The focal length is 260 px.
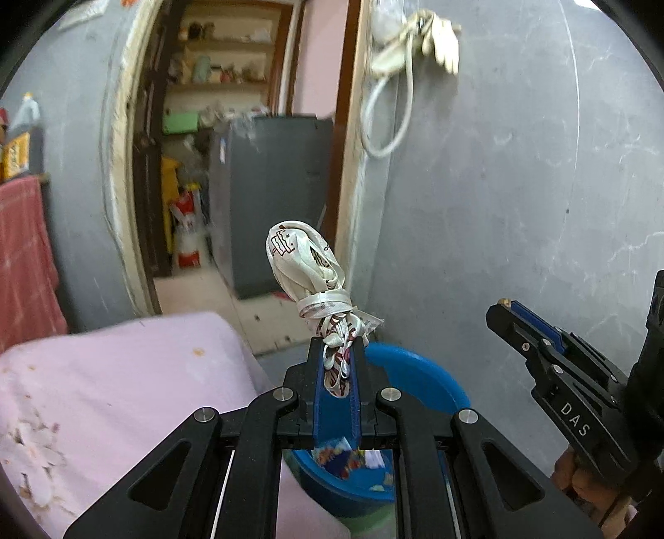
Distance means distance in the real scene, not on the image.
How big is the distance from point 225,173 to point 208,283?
65.2cm

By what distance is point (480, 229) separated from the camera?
1.870 feet

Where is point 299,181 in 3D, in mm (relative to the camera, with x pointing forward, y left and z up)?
(1081, 152, 441)

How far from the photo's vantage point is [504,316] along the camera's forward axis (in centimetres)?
13.6

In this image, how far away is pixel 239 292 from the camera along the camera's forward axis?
1167mm

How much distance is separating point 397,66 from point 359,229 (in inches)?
22.43

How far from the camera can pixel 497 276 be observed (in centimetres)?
54.8

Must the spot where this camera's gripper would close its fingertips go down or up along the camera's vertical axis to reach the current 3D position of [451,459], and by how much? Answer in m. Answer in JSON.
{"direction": "down", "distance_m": 0.018}

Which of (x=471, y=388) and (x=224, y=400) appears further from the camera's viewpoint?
(x=471, y=388)

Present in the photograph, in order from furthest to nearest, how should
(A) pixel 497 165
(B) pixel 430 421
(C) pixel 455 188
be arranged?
1. (C) pixel 455 188
2. (A) pixel 497 165
3. (B) pixel 430 421

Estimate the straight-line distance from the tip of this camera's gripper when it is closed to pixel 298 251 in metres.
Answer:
0.052

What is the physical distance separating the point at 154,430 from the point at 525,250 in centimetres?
70.7

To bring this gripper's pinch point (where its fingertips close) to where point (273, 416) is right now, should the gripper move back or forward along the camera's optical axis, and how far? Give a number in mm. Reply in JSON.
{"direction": "back", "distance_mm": 66}

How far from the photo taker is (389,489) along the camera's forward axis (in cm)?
37.8

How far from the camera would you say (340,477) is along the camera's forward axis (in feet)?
1.303

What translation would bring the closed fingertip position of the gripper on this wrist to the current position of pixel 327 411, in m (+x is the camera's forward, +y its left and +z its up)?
(0.304, 0.011, -0.213)

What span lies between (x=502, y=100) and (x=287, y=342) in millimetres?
1088

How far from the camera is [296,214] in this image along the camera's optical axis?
1145 millimetres

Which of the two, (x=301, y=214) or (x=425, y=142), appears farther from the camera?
(x=301, y=214)

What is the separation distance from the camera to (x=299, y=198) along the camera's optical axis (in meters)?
1.121

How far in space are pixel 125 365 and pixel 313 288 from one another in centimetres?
24.3

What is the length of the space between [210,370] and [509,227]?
2.125 ft

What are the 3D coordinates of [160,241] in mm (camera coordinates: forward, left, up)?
(1203, 992, 222)

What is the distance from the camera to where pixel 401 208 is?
2.643ft

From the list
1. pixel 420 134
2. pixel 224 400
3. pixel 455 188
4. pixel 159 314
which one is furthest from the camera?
pixel 159 314

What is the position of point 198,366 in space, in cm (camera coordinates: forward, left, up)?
(21.9, 13.6, -8.7)
